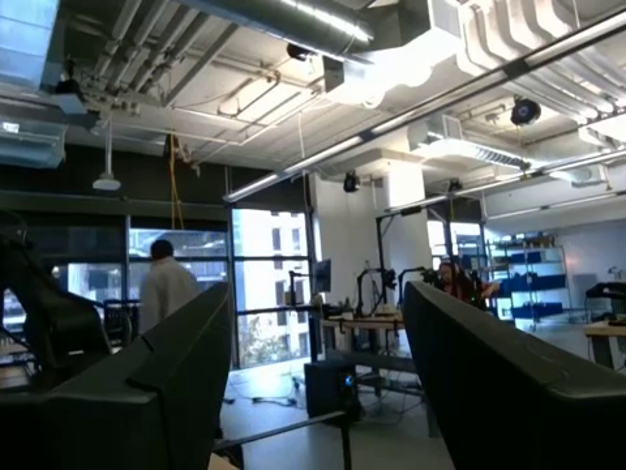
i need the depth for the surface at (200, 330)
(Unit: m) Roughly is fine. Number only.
0.08

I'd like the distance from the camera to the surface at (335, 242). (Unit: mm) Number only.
4828

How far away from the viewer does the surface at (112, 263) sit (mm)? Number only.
3948

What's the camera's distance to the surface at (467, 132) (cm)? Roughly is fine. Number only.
407

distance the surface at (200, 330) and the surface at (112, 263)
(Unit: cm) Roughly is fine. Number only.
432

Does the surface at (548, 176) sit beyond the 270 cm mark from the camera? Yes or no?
yes

